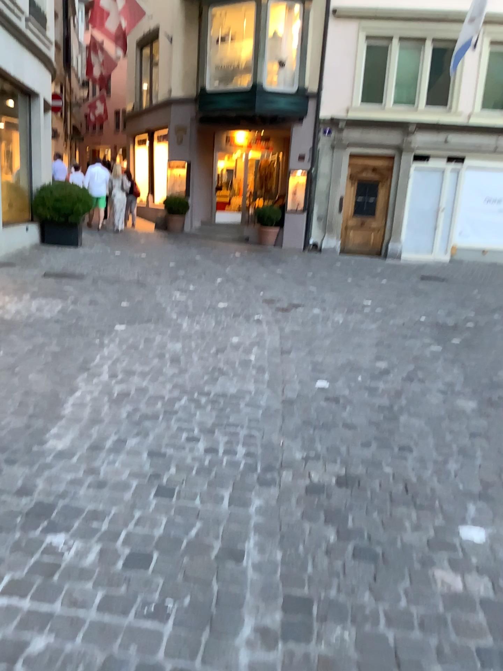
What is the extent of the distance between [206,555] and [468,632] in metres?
0.85

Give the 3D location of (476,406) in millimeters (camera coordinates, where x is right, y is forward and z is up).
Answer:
(1406, 3449, -485)

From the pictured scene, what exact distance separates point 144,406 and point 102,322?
5.99 ft

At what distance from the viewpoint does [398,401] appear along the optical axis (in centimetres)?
349

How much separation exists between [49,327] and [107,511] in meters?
2.67

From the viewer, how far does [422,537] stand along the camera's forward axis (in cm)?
209

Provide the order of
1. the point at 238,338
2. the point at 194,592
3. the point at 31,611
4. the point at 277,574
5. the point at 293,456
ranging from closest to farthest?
the point at 31,611 → the point at 194,592 → the point at 277,574 → the point at 293,456 → the point at 238,338

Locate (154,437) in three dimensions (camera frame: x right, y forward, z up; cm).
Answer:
(-48, 277, -55)

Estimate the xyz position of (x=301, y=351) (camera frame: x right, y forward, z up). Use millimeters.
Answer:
(402, 4398, -183)

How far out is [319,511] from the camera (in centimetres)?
224

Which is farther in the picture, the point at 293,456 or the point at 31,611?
the point at 293,456

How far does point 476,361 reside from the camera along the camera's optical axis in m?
4.34

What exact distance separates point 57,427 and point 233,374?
1.33 meters

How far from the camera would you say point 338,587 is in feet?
5.92

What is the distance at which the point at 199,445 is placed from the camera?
2725 millimetres

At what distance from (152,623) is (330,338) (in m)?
3.42

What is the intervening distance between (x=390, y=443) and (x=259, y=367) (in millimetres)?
1314

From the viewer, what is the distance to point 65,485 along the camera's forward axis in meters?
2.28

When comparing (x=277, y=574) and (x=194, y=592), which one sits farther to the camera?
(x=277, y=574)

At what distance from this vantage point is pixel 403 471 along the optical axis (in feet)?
8.52

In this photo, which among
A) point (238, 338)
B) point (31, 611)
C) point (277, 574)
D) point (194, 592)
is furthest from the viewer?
point (238, 338)

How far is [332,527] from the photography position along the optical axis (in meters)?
2.13
